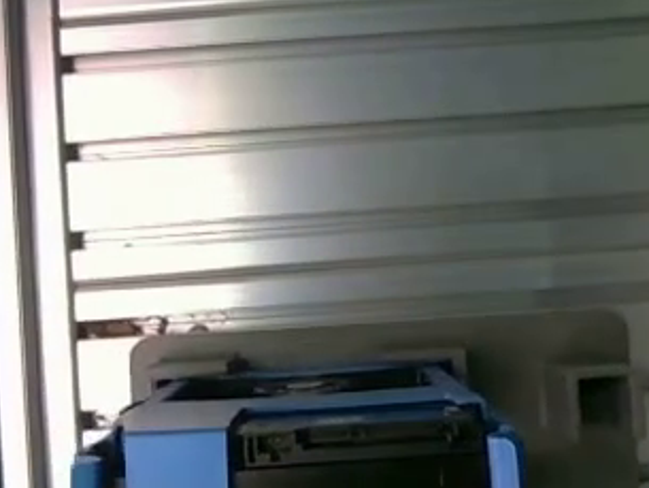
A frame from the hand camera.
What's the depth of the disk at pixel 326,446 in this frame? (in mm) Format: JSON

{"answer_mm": 219}

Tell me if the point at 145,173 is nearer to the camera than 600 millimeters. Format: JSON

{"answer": true}

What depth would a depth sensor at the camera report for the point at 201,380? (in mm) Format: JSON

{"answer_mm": 327}

